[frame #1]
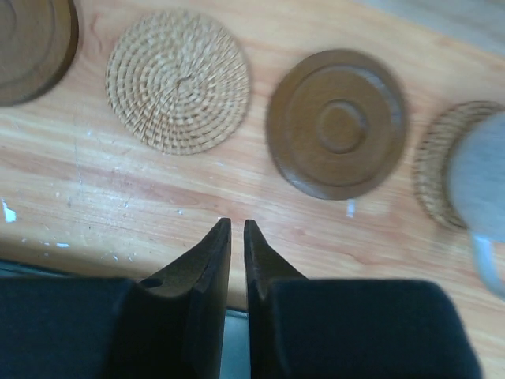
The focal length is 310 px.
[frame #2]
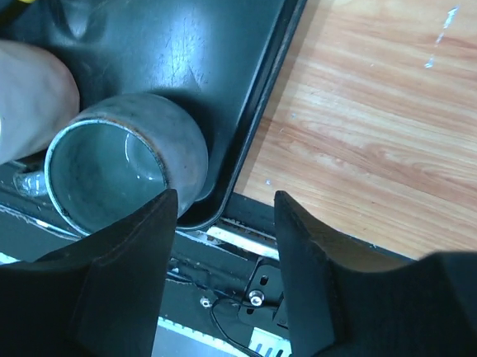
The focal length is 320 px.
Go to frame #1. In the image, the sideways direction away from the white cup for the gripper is left.
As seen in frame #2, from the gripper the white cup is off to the left.
